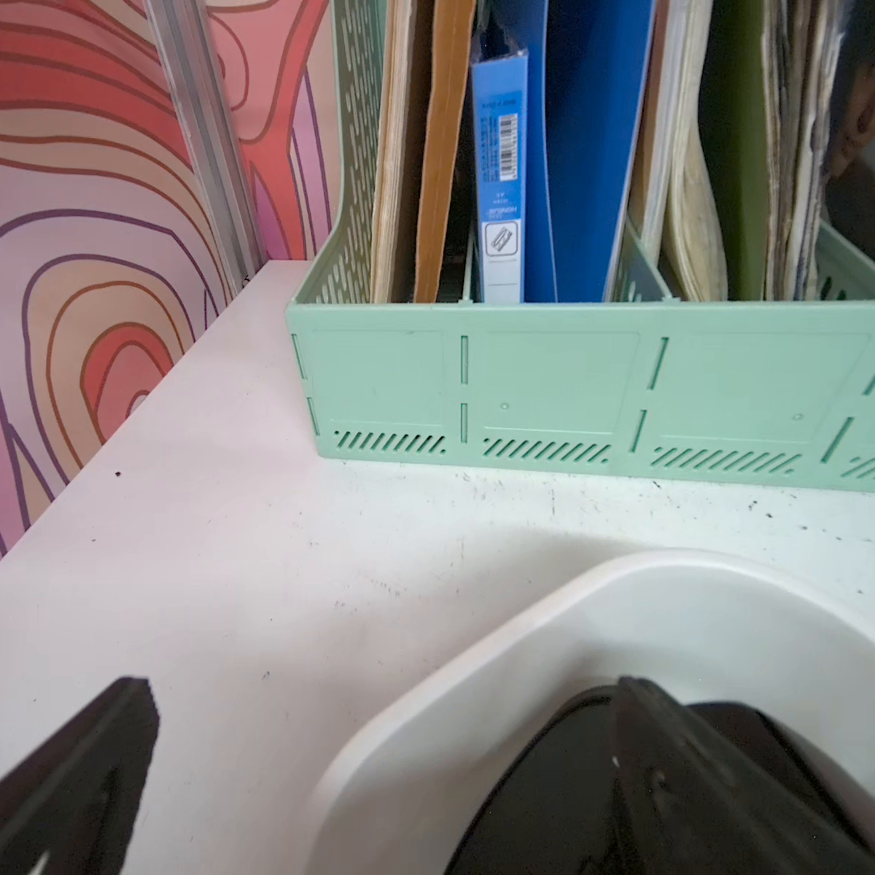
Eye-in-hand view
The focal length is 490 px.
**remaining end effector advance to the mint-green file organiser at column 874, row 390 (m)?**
~0.114 metres

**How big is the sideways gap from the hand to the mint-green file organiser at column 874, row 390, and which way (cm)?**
right by 19.4 centimetres

